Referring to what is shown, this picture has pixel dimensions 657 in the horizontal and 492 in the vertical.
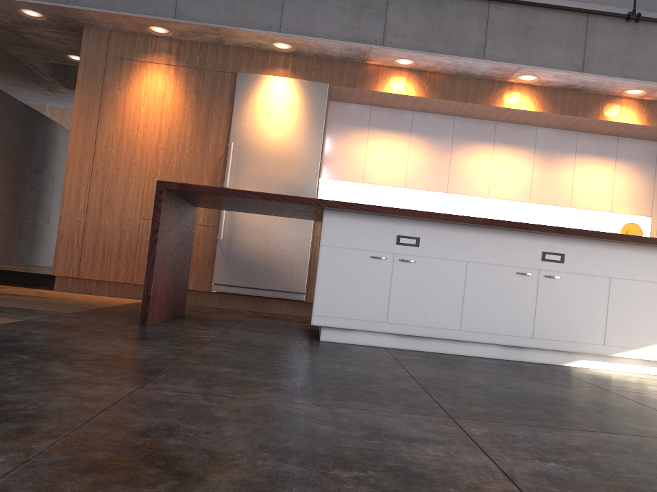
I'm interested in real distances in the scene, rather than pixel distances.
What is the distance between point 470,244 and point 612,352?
126cm

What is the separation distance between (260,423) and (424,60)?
507cm

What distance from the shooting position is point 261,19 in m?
5.89

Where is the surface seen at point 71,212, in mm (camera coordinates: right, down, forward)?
(-2593, -338, 6244)

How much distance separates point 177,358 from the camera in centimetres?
281

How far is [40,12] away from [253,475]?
612 cm

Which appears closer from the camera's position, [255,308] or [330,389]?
[330,389]

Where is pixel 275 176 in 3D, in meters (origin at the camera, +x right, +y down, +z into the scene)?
(-0.55, -0.71, 6.25)

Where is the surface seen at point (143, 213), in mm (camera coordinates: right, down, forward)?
(-1881, -334, 6262)

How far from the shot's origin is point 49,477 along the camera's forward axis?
1216mm

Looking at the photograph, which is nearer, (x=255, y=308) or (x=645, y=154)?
(x=255, y=308)

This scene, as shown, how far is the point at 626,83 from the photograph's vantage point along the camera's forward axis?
6.03 meters

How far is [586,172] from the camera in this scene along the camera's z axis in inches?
274

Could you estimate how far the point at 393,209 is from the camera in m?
4.08

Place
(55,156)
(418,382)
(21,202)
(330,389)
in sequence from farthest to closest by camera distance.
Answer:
(55,156) → (21,202) → (418,382) → (330,389)

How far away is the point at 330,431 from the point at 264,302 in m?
4.57

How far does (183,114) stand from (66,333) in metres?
3.55

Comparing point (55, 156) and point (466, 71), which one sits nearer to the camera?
point (466, 71)

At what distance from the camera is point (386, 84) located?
6387mm

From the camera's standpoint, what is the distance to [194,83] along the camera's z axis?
20.8 ft

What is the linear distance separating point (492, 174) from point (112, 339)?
496cm

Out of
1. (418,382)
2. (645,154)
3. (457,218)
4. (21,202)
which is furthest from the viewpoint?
(21,202)

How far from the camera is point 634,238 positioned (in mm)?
4113
